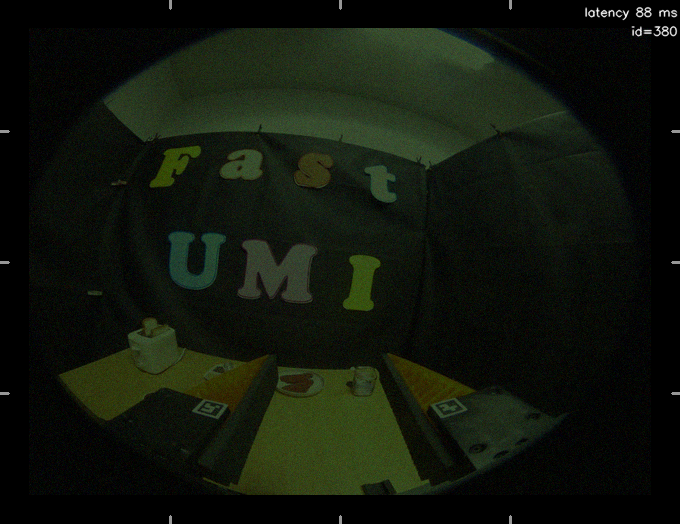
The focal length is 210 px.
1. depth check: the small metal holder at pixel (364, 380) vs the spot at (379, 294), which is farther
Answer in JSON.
{"value": "spot at (379, 294)"}
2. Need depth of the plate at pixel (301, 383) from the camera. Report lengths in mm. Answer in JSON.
{"value_mm": 651}
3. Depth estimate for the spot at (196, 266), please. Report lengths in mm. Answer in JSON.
{"value_mm": 845}
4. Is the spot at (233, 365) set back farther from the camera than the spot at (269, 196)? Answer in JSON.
{"value": false}
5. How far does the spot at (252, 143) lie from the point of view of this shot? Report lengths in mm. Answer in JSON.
{"value_mm": 969}
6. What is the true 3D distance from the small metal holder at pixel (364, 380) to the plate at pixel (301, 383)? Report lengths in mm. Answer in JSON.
{"value_mm": 232}
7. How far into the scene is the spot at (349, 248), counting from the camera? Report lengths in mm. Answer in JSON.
{"value_mm": 1027}
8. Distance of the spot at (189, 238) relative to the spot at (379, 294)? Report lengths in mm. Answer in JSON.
{"value_mm": 1009}
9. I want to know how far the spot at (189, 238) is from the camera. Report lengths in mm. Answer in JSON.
{"value_mm": 848}
